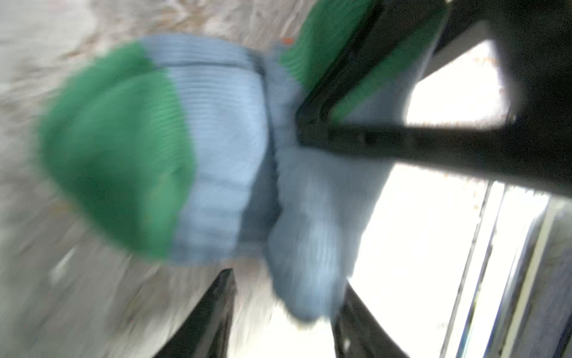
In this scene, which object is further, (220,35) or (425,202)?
(425,202)

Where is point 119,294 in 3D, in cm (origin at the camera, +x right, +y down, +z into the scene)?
(-8.3, 6.0, 10.2)

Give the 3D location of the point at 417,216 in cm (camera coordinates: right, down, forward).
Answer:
(9.0, 2.9, 13.3)

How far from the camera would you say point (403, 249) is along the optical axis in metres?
0.135

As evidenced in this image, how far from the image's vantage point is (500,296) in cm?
15.8

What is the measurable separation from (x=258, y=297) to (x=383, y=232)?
3.40 inches

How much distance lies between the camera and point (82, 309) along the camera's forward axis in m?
0.100

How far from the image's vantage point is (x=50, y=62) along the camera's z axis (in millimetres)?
83

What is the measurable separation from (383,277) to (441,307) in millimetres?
60

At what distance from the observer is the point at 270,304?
120 mm

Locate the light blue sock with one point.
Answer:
(222, 148)

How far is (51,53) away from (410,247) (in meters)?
0.211

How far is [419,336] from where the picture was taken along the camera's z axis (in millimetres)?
149

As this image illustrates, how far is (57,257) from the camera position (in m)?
0.094

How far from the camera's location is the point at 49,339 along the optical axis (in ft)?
0.325

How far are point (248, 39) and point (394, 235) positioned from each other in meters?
0.138

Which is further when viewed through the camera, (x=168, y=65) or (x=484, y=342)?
(x=484, y=342)
